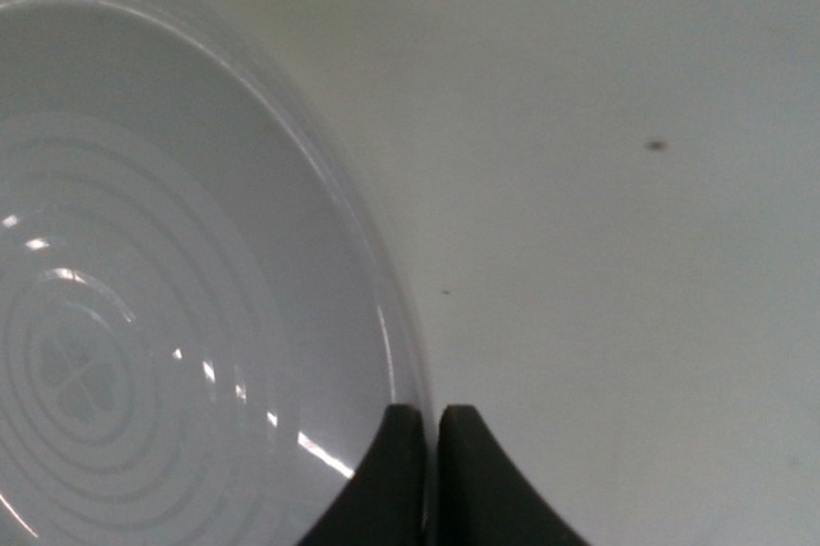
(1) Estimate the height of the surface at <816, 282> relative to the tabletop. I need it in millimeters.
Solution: ~0mm
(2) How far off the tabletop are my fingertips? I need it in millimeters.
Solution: ~93mm
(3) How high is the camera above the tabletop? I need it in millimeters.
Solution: ~202mm
